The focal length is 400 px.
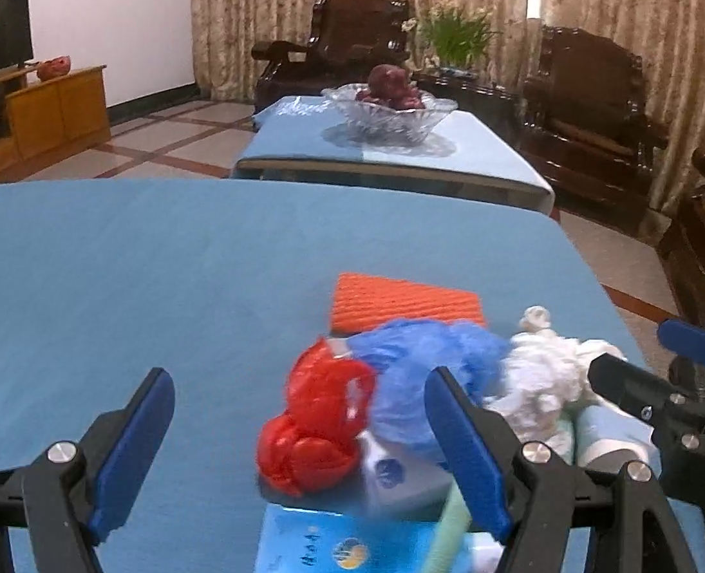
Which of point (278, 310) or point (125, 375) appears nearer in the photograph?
point (125, 375)

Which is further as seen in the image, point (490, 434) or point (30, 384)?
point (30, 384)

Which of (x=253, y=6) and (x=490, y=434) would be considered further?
(x=253, y=6)

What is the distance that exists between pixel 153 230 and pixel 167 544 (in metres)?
0.363

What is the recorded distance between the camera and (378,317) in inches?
12.59

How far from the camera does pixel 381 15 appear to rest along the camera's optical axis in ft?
7.480

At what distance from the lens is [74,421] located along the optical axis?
0.720ft

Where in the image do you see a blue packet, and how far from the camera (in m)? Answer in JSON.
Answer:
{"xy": [337, 554], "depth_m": 0.178}

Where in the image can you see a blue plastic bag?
(420, 367)

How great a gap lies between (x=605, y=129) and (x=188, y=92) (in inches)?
144.22

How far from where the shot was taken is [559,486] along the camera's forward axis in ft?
0.224

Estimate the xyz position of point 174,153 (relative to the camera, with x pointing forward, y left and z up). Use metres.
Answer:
(2.130, 1.065, 0.811)

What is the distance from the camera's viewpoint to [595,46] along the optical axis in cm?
182.5

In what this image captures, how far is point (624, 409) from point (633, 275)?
1712 mm

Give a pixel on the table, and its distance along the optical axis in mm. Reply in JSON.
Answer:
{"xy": [40, 303], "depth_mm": 306}

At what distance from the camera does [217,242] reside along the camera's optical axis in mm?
417

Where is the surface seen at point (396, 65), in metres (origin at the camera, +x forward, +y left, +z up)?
(2.342, -0.336, 1.461)

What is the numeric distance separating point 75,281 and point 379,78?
638 millimetres

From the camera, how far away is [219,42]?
308.0cm

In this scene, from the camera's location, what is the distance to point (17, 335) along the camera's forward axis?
269 millimetres

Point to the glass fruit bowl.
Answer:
[388,113]
